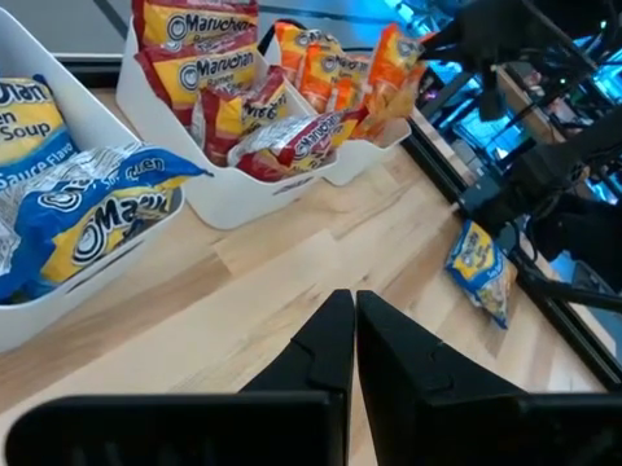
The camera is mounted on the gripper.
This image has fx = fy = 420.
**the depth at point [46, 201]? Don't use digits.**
One hundred sixty-four millimetres.

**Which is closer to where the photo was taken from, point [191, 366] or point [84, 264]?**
Point [84, 264].

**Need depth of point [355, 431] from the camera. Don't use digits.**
Three hundred forty-eight millimetres.

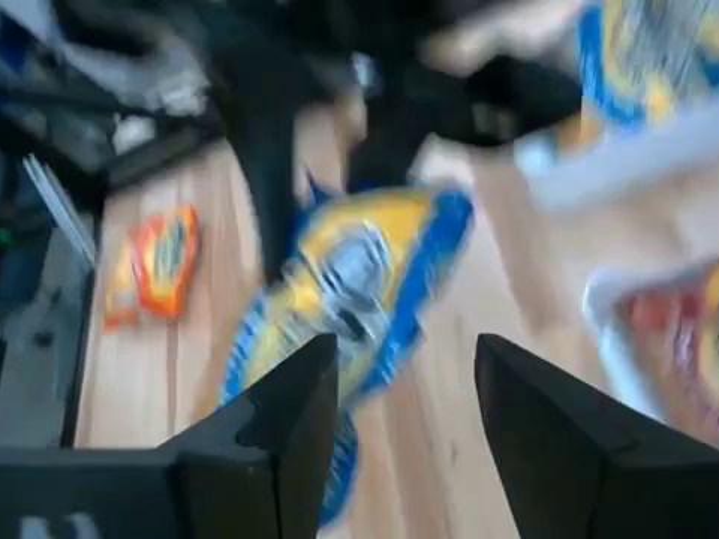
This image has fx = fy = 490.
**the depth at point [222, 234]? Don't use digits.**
Five hundred seventy-one millimetres.

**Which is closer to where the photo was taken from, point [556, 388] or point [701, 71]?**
Point [556, 388].

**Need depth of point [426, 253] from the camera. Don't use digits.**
One hundred forty-two millimetres.

